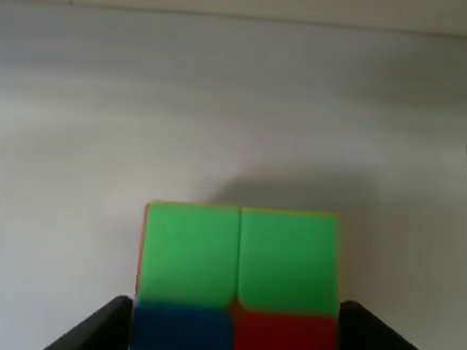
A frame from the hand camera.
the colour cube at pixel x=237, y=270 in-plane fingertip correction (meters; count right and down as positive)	[0.000, -0.014]
